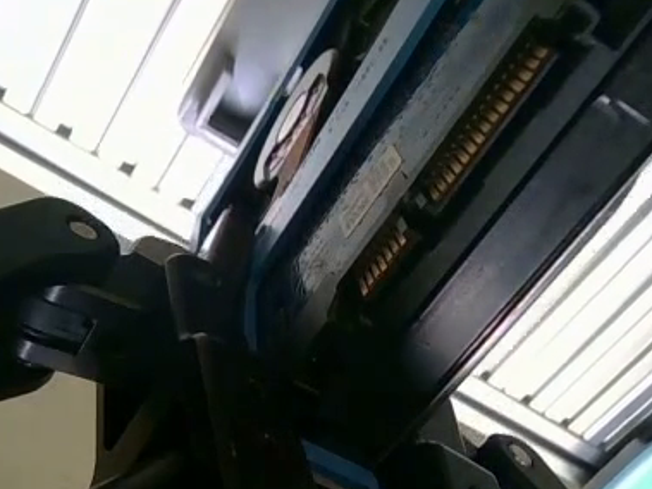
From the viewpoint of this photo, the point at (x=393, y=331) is 11 cm away.
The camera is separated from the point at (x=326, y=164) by 14 cm.
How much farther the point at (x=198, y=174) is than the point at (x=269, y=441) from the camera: 31 cm.
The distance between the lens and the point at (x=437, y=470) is 10 cm.
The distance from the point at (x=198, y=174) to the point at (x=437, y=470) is 32 cm.
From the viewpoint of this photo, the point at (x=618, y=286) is 45 cm away.
